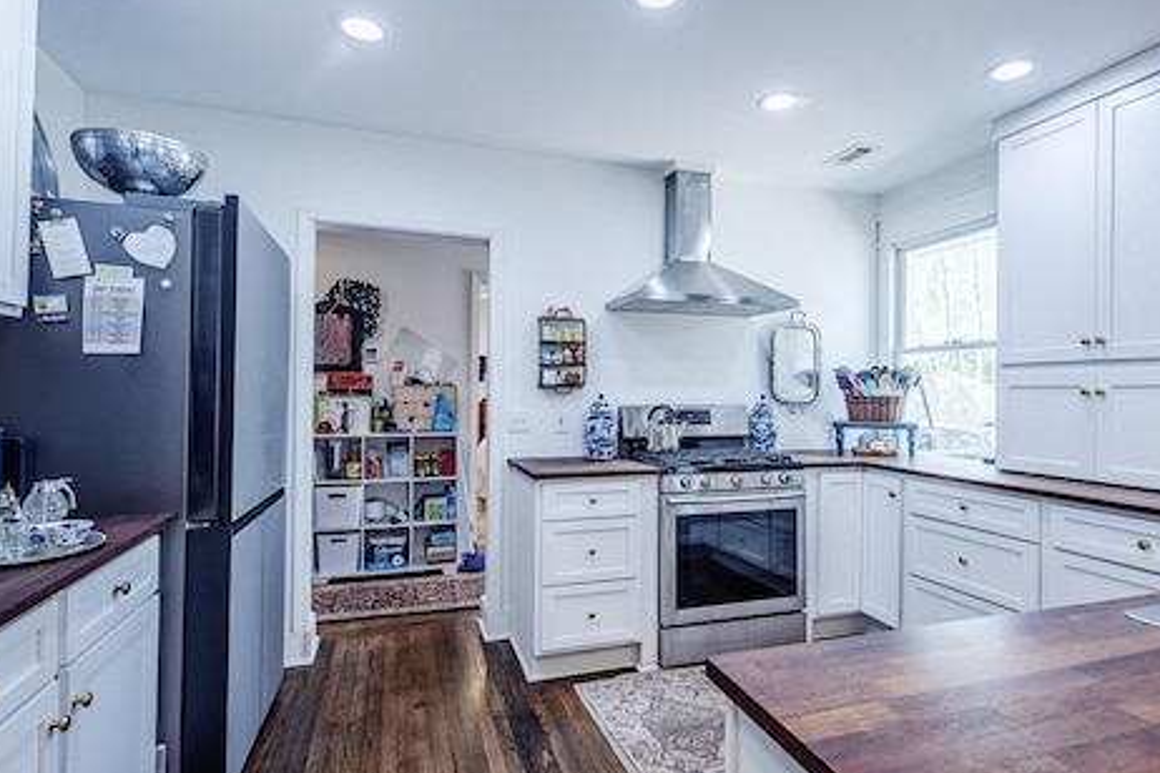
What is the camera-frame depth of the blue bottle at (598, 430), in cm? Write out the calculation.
Opposite edges: (601, 393), (597, 460)
Actual span across the line of sight: about 35.3 cm
Span in pixels = sqrt((601 - 597)^2 + (460 - 393)^2) = 67 px
Focal length: about 640 px
Distance = focal length * actual span / span in pixels = 640 * 35.3 / 67 = 337.2 cm
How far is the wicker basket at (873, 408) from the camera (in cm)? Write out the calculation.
Opposite edges: (845, 408), (902, 408)
Actual span across the line of sight: about 31.7 cm
Span in pixels = 902 - 845 = 57 px
Distance = focal length * actual span / span in pixels = 640 * 31.7 / 57 = 355.9 cm
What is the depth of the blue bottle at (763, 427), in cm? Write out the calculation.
Opposite edges: (763, 394), (766, 453)
Actual span across the line of sight: about 33.7 cm
Span in pixels = sqrt((766 - 763)^2 + (453 - 394)^2) = 59 px
Distance = focal length * actual span / span in pixels = 640 * 33.7 / 59 = 365.6 cm
